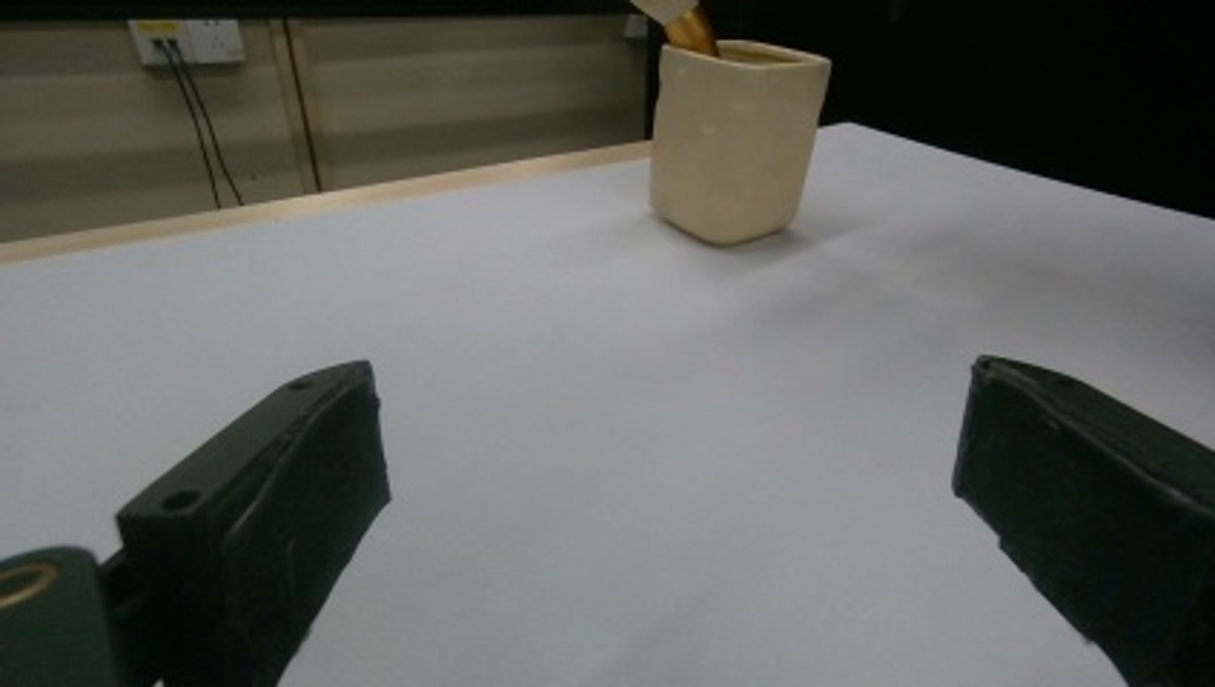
How wide does the hand have to open to take the cup at (740,98)?
Answer:
9.8 cm
